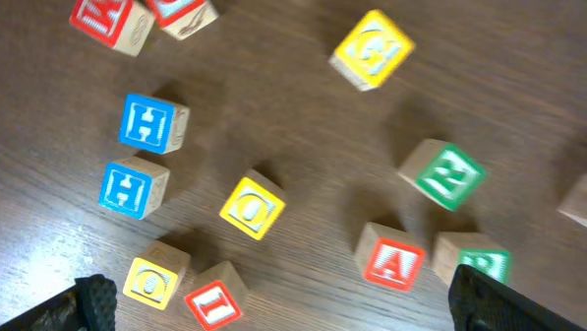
If the camera had to dodge the block at <136, 177>, which way should it dodge, right or left?
Answer: right
With 12 o'clock as straight ahead, which is closer to the direction of the blue-edged cube at <155, 118> for a viewer in front of the camera looking back at it: 3 o'clock or 9 o'clock?
Answer: 3 o'clock
